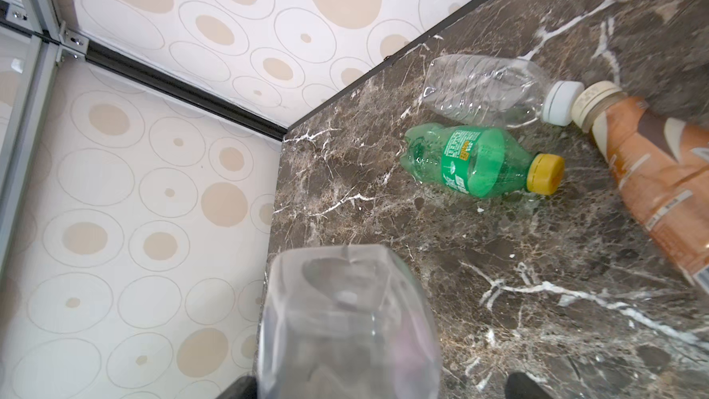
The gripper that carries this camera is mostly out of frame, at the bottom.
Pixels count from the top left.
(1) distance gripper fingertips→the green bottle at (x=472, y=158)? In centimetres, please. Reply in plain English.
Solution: The green bottle at (x=472, y=158) is located 20.1 centimetres from the end effector's fingertips.
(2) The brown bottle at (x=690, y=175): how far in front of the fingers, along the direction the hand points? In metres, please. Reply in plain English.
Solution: Measured along the approach axis, the fingertips are short of the brown bottle at (x=690, y=175) by 0.080 metres.
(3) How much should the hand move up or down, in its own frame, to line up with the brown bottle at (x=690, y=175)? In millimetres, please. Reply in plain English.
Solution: In the end effector's frame, the vertical correction needed to align with the brown bottle at (x=690, y=175) is 50 millimetres up.
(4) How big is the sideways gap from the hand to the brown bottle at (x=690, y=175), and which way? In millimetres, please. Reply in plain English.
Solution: Relative to the jaws, the side-to-side position of the brown bottle at (x=690, y=175) is 168 millimetres right.
